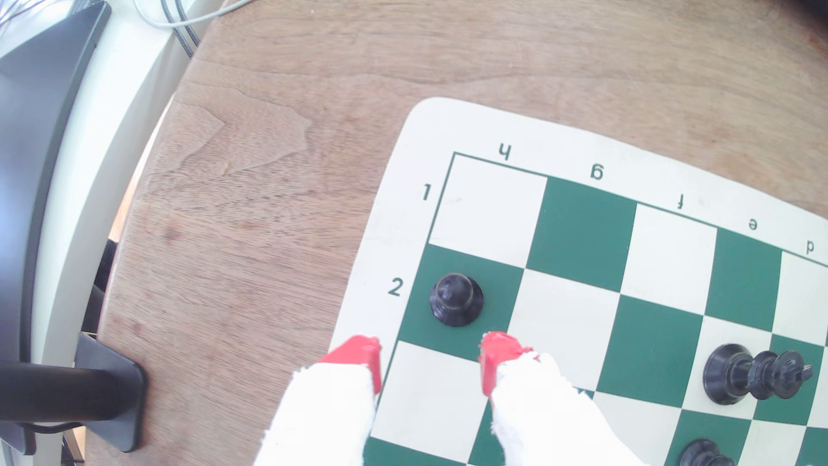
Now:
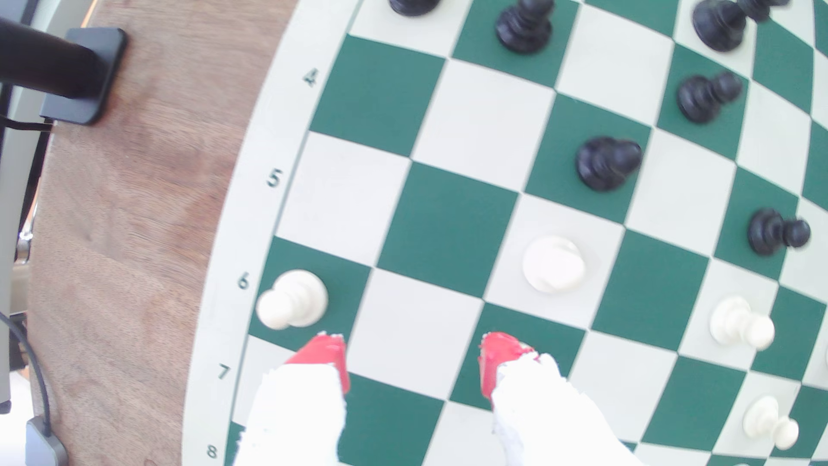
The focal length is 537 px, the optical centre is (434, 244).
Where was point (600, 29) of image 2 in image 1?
[615, 424]
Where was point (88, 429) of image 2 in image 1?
out of view
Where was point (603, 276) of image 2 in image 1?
out of view
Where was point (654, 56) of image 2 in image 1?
[664, 438]
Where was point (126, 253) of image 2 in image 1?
out of view
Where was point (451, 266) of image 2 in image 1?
out of view
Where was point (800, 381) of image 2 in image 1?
out of view
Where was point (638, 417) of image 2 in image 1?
out of view
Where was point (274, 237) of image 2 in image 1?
out of view
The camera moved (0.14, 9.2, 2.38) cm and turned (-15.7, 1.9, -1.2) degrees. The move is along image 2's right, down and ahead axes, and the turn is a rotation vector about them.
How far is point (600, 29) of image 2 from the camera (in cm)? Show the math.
Match in image 1: (615, 424)
Lens distortion: too large to triangulate
Depth by eye ≈ 16.3 cm
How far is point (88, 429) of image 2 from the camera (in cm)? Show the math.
Match in image 1: out of view, so can't triangulate
Depth by eye ≈ 18.6 cm
